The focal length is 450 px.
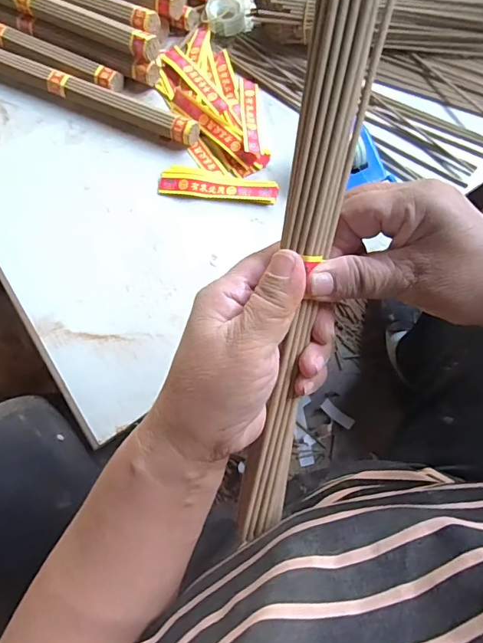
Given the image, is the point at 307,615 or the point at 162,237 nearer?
the point at 307,615

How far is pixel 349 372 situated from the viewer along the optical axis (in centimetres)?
82.7

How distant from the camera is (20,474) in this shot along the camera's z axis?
382 millimetres

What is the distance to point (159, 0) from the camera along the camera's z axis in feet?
1.582

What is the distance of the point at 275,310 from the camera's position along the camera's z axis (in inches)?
8.15

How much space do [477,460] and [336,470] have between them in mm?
128

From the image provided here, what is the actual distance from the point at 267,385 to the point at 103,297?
27.5 centimetres

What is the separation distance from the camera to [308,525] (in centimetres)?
23.0

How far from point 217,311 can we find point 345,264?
0.066 metres

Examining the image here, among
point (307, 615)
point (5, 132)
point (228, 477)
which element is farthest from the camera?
point (228, 477)

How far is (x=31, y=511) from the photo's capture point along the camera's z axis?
15.03 inches

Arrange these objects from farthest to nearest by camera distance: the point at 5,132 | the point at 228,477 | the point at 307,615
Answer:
1. the point at 228,477
2. the point at 5,132
3. the point at 307,615

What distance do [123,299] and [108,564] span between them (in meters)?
0.256

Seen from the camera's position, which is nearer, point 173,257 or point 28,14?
point 173,257

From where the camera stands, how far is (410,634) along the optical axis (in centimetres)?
18.5

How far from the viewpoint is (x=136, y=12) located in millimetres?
480

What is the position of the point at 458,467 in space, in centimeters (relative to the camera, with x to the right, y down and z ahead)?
(20.2, 13.4, 40.8)

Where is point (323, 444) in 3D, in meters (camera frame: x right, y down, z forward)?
(0.148, 0.216, 0.801)

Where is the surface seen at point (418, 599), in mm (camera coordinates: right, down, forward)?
(75, 117, 191)

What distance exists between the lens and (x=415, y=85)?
0.488m

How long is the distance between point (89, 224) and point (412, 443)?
1.303ft

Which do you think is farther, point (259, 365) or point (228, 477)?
point (228, 477)

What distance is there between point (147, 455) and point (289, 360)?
0.082 m
